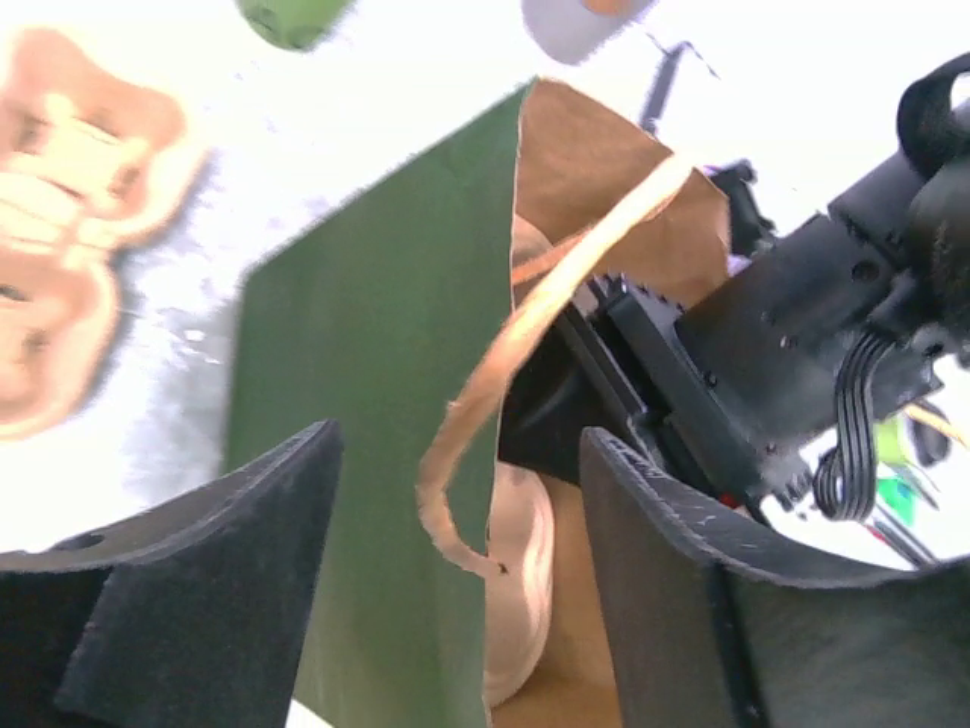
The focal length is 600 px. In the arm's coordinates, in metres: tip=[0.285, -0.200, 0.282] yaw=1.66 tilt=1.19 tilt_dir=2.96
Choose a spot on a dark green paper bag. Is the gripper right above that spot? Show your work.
Dark green paper bag: at (381, 381)
Spot straight below the gripper: (227, 473)
Offset right in the image ≈ 0.004 m
Offset up in the image ≈ 0.025 m
Image right, in the arm's axes = (cos(yaw), sin(yaw)) = (cos(1.66), sin(1.66)) = (-0.089, 0.996)
Image up, in the arm's axes = (-sin(yaw), cos(yaw)) = (-0.996, -0.089)
Move = offset right · image right + offset up · image up = 0.004 · (-0.089, 0.996) + 0.025 · (-0.996, -0.089) = (-0.025, 0.002) m
Target = tip + move = (0.285, -0.200) + (-0.025, 0.002) = (0.260, -0.198) m
Distance to move = √((-0.025)² + 0.002²) = 0.025 m
Lined up (within 0.02 m)? 0.025 ≥ 0.02, so no
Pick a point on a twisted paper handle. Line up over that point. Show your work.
Twisted paper handle: at (516, 335)
Spot straight below the gripper: (227, 473)
Offset right in the image ≈ -0.003 m
Offset up in the image ≈ 0.020 m
Image right, in the arm's axes = (cos(yaw), sin(yaw)) = (cos(1.66), sin(1.66)) = (-0.089, 0.996)
Image up, in the arm's axes = (-sin(yaw), cos(yaw)) = (-0.996, -0.089)
Move = offset right · image right + offset up · image up = -0.003 · (-0.089, 0.996) + 0.020 · (-0.996, -0.089) = (-0.020, -0.005) m
Target = tip + move = (0.285, -0.200) + (-0.020, -0.005) = (0.265, -0.205) m
Distance to move = √((-0.020)² + (-0.005)²) = 0.021 m
Lined up already (within 0.02 m)? 0.021 ≥ 0.02, so no
